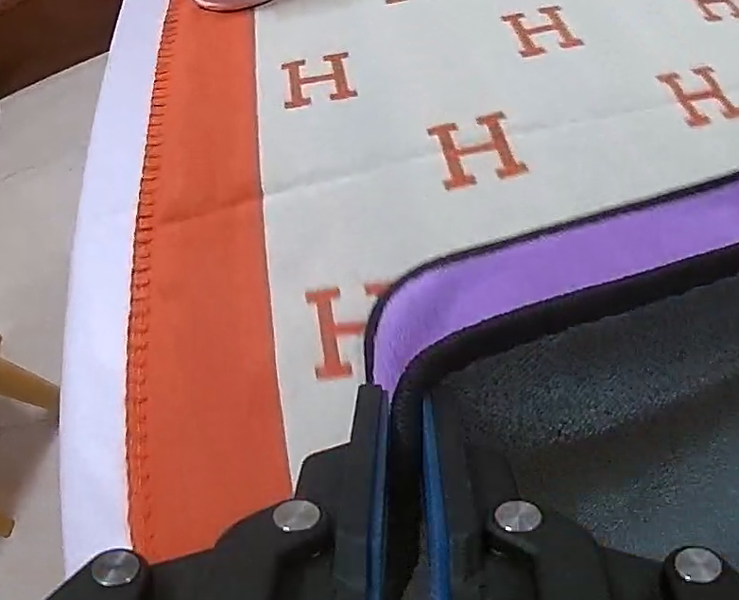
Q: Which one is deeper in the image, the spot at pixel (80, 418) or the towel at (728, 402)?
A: It's the spot at pixel (80, 418).
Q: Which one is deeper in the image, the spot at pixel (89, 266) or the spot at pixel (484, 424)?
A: It's the spot at pixel (89, 266).
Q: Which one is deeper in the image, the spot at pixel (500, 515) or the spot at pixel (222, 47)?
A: It's the spot at pixel (222, 47).
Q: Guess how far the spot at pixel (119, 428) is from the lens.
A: Depth: 10.4 inches.
